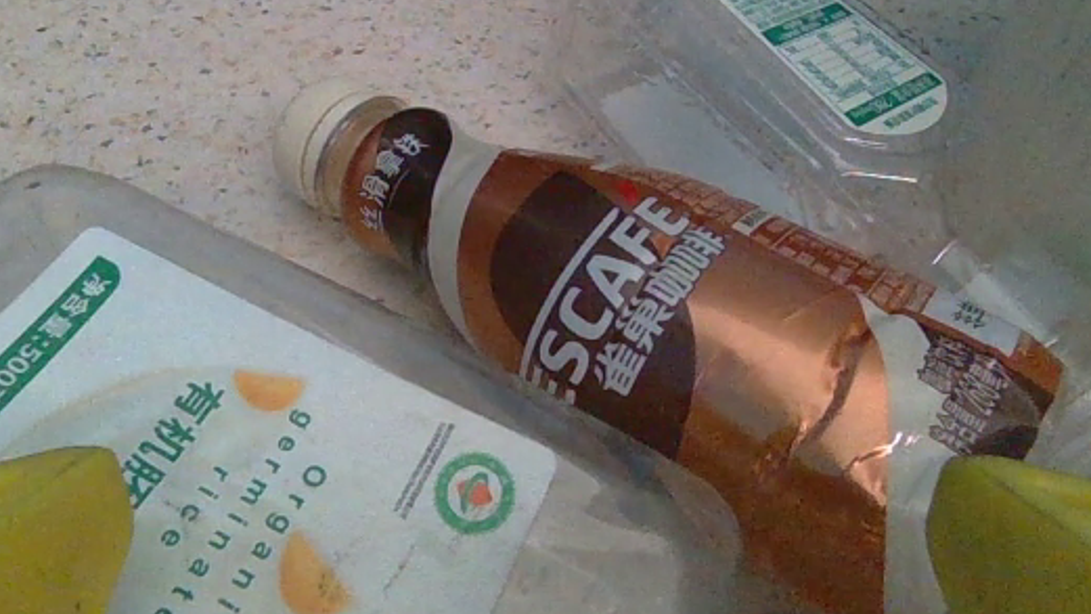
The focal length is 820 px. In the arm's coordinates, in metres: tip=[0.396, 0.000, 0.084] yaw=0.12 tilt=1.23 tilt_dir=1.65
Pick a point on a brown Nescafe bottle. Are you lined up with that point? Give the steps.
Brown Nescafe bottle: pixel (773, 359)
Where the gripper would land if it went straight down: (508, 561)
Gap right in the image ≈ 0.040 m
Gap up in the image ≈ 0.031 m
Image right, in the arm's axes = (cos(yaw), sin(yaw)) = (cos(0.12), sin(0.12)) = (0.993, 0.120)
Image up, in the arm's axes = (-sin(yaw), cos(yaw)) = (-0.120, 0.993)
Move = gap right × image right + gap up × image up = 0.040 × (0.993, 0.120) + 0.031 × (-0.120, 0.993) = (0.036, 0.036) m
New position = tip + move = (0.396, 0.000) + (0.036, 0.036) = (0.432, 0.036) m
Length of the move = √(0.036² + 0.036²) = 0.051 m
Lined up (within 0.02 m)? 0.051 ≥ 0.02, so no
